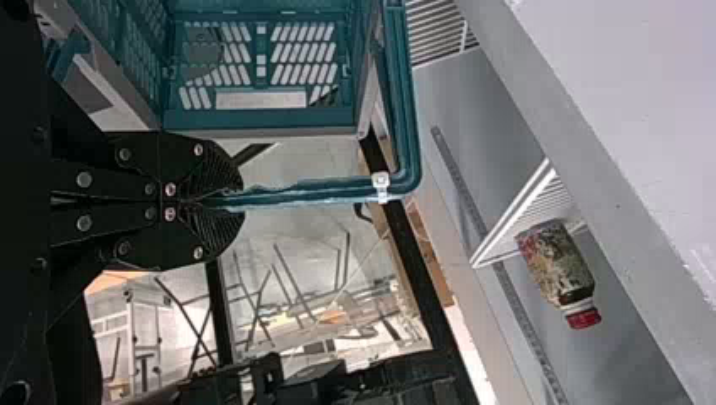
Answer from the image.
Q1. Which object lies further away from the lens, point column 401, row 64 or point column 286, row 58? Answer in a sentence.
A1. Point column 286, row 58 is deeper.

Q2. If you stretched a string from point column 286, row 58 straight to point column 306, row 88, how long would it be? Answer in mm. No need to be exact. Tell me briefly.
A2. 42 mm

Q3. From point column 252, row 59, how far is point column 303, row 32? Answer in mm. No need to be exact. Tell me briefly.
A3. Straight line: 67 mm.

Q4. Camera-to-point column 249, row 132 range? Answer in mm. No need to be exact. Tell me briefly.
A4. Estimated at 392 mm.

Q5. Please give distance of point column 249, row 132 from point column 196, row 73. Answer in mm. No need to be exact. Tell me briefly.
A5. roughly 90 mm

